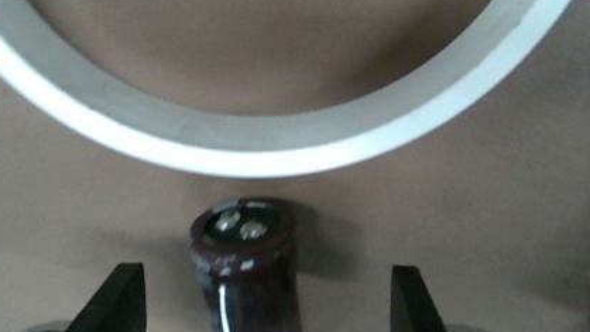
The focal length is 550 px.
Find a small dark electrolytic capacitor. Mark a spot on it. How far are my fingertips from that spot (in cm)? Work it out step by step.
Where the fingertips would meet: at (266, 306), depth ≈ 16.4 cm
Small dark electrolytic capacitor: at (242, 240), depth ≈ 14.8 cm
Forward = object depth - fingertip depth = 14.8 - 16.4 = -1.6 cm
Right of the fingertips ≈ -0.6 cm
Down from the fingertips ≈ -2.4 cm
Distance = √(forward² + right² + down²) = √((-1.6)² + (-0.6)² + (-2.4)²) = 2.9 cm
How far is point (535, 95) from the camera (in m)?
0.151
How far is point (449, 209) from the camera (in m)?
0.163
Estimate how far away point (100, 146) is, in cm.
16.1
